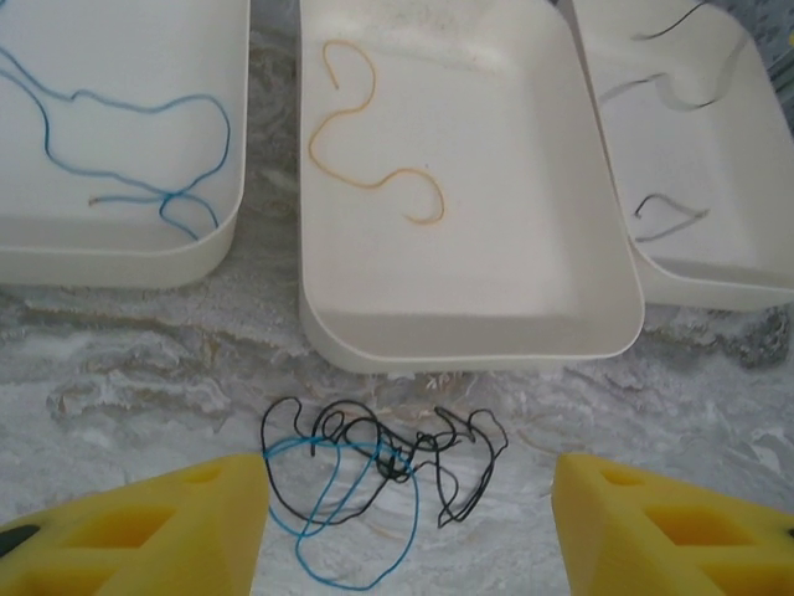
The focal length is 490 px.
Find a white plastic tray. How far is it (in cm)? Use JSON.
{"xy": [522, 278], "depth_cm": 42.8}
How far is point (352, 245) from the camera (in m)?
0.387
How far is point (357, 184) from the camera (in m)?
0.407
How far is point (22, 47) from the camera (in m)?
0.359
